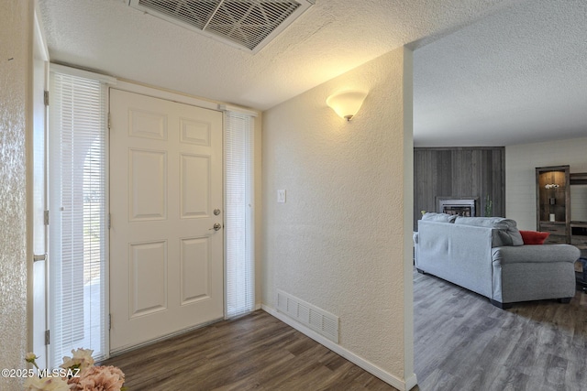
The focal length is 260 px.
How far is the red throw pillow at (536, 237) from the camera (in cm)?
301.2
